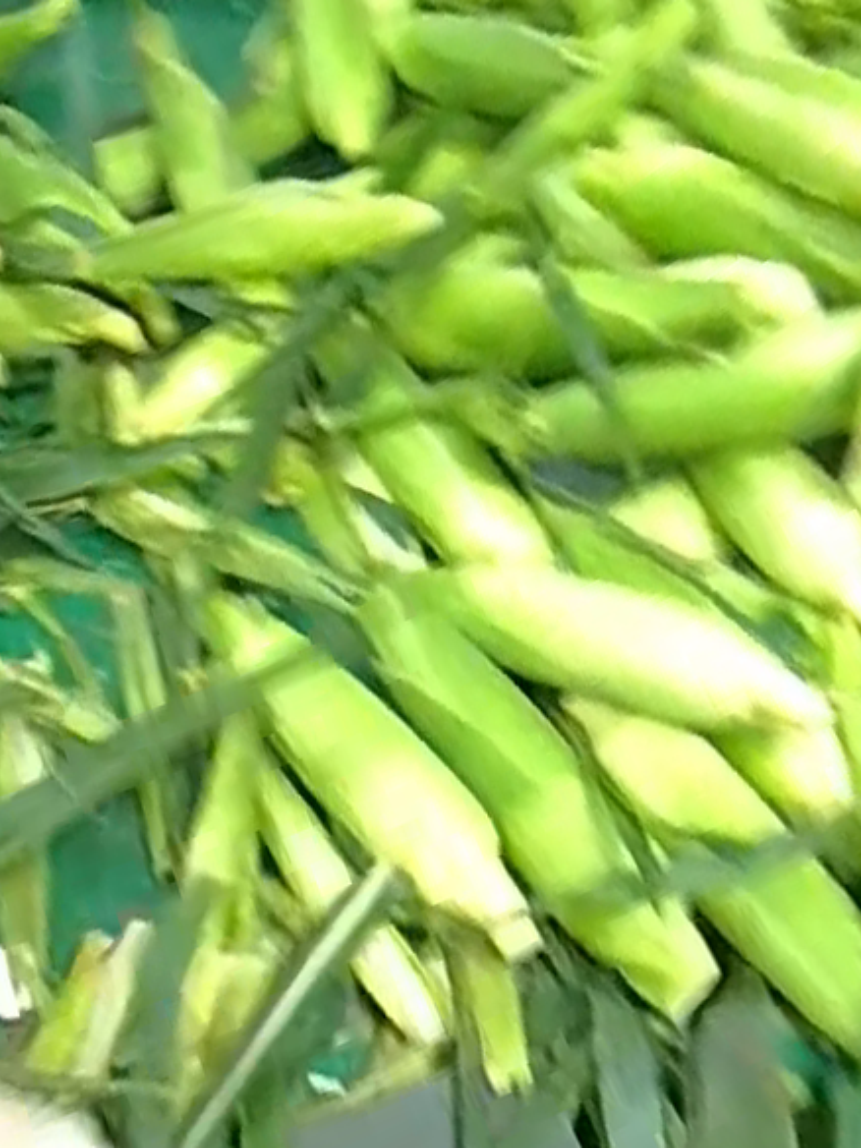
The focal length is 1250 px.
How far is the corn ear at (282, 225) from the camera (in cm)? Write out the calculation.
Opposite edges: (91, 248), (440, 225)
True size ~ 20.7 cm
Size in the image = sqrt((440 - 91)**2 + (248 - 225)**2) = 350 px
Distance from the camera = focal length * true size / size in the image = 1250 * 20.7 / 350 = 73.9 cm
